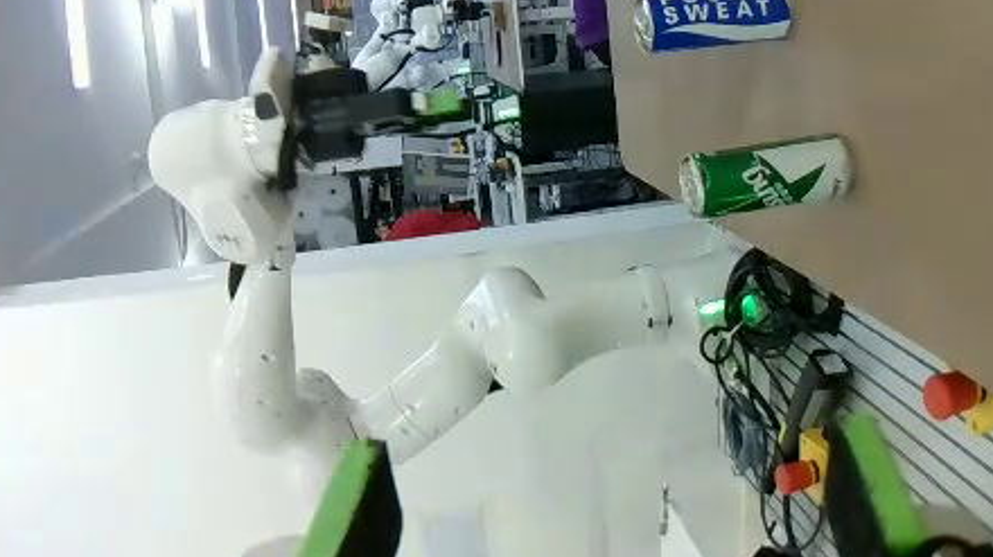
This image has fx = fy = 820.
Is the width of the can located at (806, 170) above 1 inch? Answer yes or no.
yes
